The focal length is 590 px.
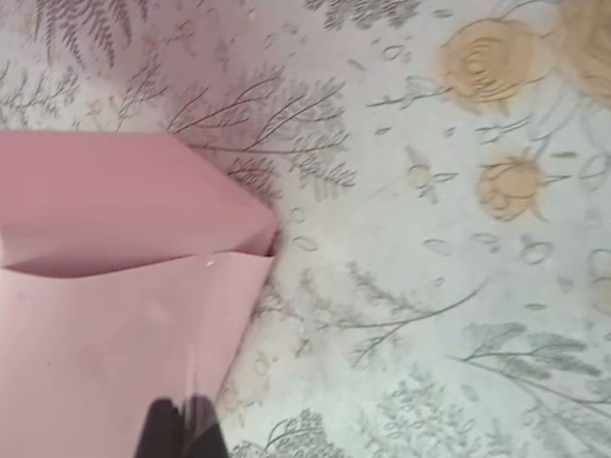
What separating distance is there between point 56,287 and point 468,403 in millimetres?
141

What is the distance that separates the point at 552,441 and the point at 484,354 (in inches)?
1.08

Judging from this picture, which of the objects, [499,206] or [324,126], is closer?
[499,206]

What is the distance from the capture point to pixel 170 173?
25.0cm

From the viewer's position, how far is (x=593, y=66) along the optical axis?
0.194 meters

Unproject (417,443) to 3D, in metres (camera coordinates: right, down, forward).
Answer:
(0.036, 0.068, 0.242)

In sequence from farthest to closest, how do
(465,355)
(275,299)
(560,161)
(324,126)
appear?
(275,299), (324,126), (465,355), (560,161)

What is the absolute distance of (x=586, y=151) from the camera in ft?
0.651

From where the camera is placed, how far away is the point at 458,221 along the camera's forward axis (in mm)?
222

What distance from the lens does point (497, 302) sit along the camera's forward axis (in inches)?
8.63

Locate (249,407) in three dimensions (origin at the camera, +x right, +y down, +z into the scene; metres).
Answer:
(-0.028, 0.072, 0.287)

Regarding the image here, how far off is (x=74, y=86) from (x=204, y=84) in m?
0.118

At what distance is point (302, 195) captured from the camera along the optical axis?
259 mm

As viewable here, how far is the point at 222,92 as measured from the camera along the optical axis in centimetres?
28.0

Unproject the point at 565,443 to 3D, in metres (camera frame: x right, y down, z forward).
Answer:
(0.074, 0.056, 0.214)

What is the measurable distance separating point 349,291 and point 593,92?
10.8 centimetres

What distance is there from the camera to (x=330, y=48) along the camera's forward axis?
9.56 inches

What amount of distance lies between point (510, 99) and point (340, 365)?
11.6cm

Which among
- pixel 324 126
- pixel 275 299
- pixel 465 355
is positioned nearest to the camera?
pixel 465 355

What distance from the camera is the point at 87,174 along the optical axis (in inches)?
8.47

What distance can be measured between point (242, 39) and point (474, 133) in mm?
113

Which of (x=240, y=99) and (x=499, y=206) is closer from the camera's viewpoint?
(x=499, y=206)

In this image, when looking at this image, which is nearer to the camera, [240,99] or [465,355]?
[465,355]
